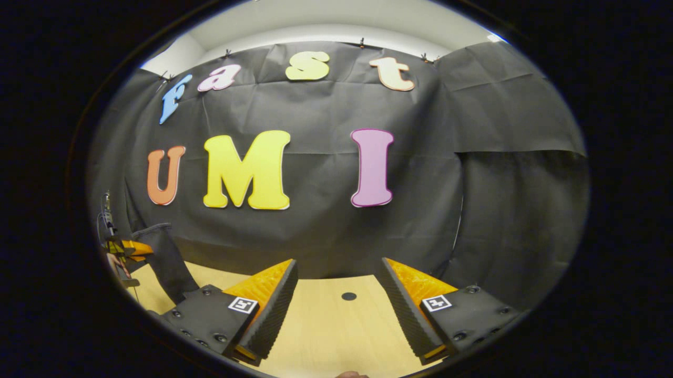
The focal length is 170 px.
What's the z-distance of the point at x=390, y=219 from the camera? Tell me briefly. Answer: From the viewpoint of this photo, the point at x=390, y=219 is 64 centimetres away.
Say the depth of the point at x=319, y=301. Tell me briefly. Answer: The z-distance from the camera to the point at x=319, y=301 is 48 centimetres.
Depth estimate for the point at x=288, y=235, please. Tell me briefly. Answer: The point at x=288, y=235 lies at roughly 56 centimetres from the camera.
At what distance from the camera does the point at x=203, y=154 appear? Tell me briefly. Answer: Relative to the camera, the point at x=203, y=154 sits at a depth of 50 centimetres.
